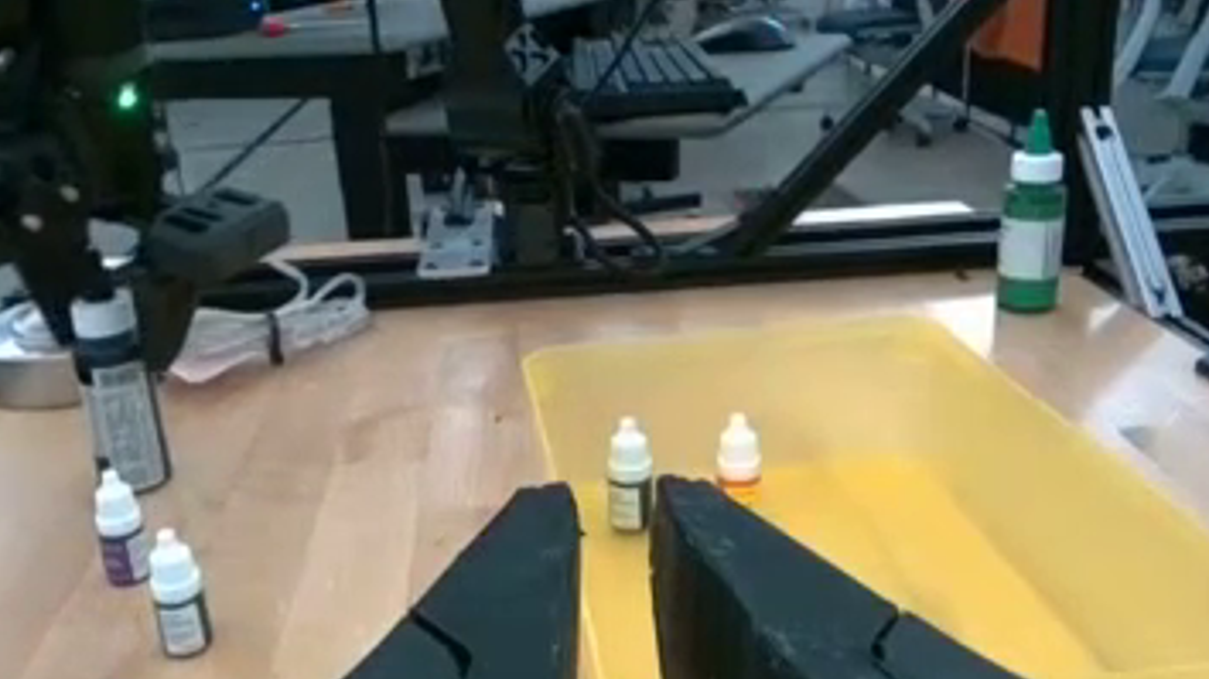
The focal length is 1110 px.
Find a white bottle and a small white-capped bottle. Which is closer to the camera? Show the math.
White bottle: at (182, 605), depth ≈ 40.4 cm
Small white-capped bottle: at (121, 523), depth ≈ 44.6 cm
Depths: 40.4 < 44.6
Closer to the camera: white bottle
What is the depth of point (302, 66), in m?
1.093
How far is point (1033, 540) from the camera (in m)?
0.415
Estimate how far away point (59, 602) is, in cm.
45.3
